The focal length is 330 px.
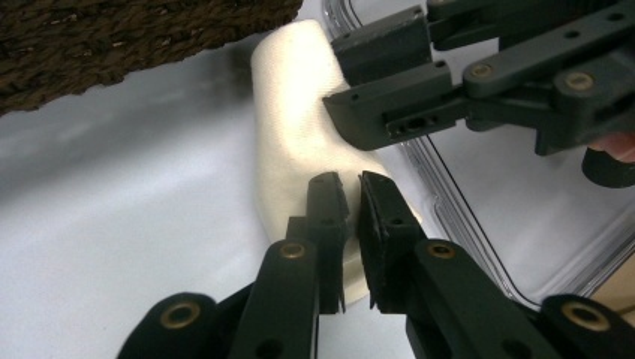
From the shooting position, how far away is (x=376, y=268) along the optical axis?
73 mm

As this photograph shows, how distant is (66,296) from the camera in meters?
0.103

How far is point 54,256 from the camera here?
104mm

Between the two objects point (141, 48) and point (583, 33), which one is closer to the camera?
point (583, 33)

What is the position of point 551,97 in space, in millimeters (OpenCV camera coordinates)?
(64, -22, 88)

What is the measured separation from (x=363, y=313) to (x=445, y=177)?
75 millimetres

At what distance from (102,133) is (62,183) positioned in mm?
21

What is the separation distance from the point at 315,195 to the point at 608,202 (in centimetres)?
19.8

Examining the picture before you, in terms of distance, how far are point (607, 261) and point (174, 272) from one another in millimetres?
216

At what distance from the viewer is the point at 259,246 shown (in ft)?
0.407

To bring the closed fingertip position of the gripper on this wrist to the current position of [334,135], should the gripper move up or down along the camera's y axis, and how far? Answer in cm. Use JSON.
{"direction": "up", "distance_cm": 2.1}

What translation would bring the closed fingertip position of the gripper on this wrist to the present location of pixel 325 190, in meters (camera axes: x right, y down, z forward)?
(-0.008, -0.005, -0.029)

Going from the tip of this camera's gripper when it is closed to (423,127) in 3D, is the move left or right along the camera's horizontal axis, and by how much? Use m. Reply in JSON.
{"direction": "right", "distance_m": 0.023}

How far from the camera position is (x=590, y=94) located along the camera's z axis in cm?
8.2

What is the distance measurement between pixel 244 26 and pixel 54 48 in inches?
2.57

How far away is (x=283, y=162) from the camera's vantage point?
93mm

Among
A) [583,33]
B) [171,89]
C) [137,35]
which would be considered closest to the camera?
[583,33]

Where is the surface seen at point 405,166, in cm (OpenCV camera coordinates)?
(4.0, -0.6, 15.1)

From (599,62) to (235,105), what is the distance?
118 mm

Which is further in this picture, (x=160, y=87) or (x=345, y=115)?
(x=160, y=87)

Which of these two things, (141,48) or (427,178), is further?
(427,178)

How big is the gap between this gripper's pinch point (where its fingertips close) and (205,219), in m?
0.052

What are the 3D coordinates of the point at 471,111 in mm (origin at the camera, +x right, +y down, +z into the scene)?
(47, -21, 100)

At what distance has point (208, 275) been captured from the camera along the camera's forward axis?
116 millimetres

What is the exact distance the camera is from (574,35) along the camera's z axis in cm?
8.7

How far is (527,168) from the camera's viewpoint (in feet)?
0.572

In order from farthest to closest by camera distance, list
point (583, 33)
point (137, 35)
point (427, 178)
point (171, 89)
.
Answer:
point (427, 178) → point (171, 89) → point (137, 35) → point (583, 33)
